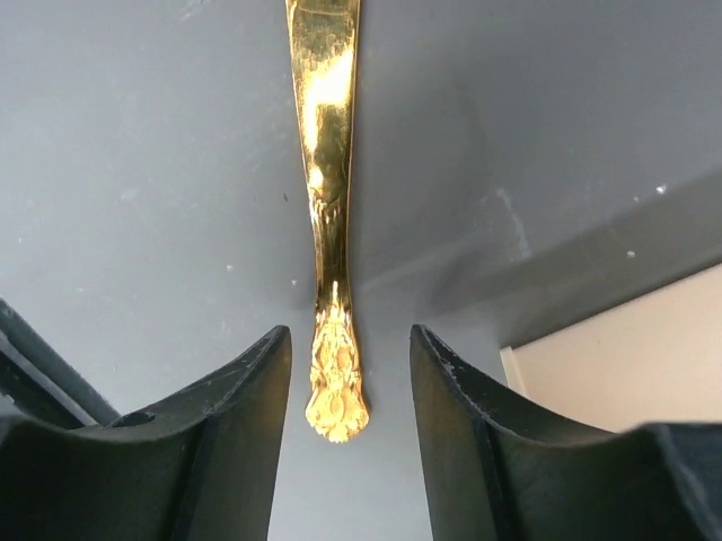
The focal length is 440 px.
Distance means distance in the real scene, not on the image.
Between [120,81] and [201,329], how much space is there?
88 mm

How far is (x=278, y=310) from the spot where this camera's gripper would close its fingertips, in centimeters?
3.0

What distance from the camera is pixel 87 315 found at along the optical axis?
0.171m

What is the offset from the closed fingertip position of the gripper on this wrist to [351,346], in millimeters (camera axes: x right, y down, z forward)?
(0, 6, 14)

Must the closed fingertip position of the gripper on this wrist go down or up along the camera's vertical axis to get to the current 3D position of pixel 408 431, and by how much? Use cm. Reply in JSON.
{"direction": "down", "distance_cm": 4.5}

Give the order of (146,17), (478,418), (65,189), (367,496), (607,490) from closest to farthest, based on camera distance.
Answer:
(607,490), (478,418), (146,17), (65,189), (367,496)

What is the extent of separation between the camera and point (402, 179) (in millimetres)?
135

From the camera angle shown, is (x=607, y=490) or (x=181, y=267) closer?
(x=607, y=490)

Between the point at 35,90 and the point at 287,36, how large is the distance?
8.0 centimetres

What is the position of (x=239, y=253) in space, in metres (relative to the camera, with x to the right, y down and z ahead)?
(-0.042, -0.007, 0.152)

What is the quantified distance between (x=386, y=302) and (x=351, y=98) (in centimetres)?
6.8

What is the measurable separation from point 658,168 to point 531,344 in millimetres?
68

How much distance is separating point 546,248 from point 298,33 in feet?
0.320

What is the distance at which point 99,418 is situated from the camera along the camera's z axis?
0.679ft

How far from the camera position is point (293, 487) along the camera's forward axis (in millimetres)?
208

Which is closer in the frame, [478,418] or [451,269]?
[478,418]

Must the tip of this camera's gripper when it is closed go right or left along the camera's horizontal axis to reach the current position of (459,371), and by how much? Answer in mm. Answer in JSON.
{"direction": "right", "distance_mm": 27}

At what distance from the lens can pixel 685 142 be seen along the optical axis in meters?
0.123

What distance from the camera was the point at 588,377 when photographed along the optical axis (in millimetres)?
135

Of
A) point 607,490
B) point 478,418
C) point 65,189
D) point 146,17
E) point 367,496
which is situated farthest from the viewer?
point 367,496

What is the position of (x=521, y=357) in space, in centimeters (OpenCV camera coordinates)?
(5.6, 2.9, 15.4)

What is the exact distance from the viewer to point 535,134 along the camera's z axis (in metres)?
0.125

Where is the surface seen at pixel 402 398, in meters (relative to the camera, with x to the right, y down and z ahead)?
(0.016, 0.050, 0.176)

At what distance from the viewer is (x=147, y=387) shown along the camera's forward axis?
0.186 m

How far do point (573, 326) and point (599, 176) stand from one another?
5.2cm

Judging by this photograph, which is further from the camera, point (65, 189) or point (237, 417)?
point (65, 189)

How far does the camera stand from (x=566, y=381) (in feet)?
0.452
